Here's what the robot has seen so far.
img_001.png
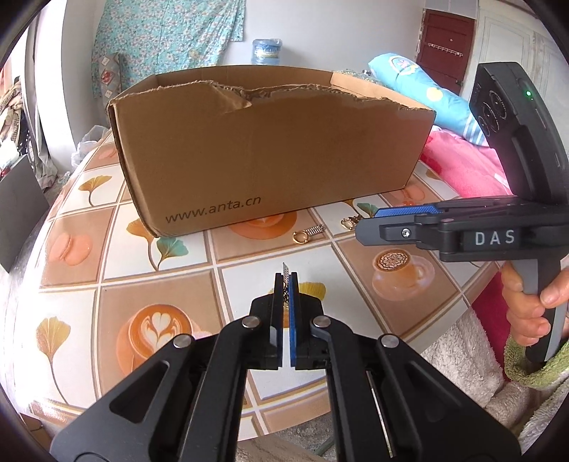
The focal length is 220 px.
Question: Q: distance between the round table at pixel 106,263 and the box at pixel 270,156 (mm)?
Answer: 157 millimetres

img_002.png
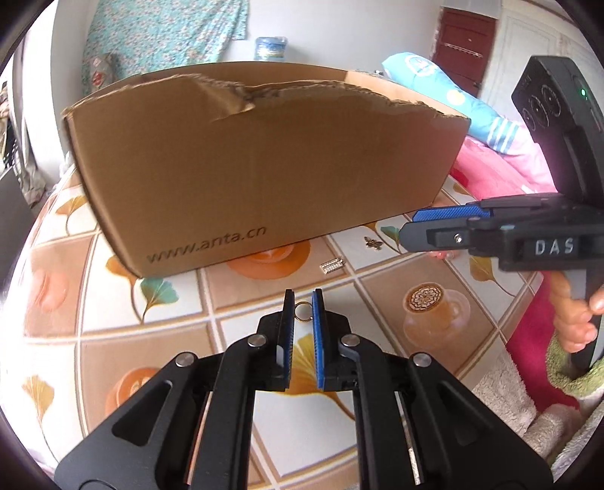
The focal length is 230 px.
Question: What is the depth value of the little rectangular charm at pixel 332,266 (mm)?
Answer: 161 millimetres

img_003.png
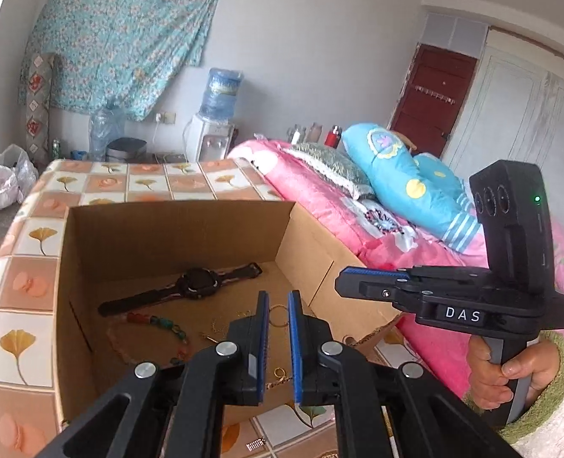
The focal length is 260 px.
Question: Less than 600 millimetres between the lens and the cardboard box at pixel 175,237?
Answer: yes

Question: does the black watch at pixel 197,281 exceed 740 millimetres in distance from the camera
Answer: no

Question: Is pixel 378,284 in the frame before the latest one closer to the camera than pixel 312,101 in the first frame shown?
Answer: no

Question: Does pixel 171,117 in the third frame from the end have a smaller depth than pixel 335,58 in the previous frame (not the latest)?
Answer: yes

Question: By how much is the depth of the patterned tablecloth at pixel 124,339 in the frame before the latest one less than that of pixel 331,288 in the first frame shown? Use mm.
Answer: 52 millimetres

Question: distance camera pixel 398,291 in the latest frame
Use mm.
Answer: 154 millimetres

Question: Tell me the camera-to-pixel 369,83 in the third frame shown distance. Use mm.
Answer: 2400 millimetres

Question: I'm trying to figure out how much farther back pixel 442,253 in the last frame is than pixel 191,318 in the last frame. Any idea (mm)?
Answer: 304 millimetres

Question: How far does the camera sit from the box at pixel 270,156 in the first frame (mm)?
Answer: 148 millimetres

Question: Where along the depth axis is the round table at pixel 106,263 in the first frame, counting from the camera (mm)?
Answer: 132 millimetres

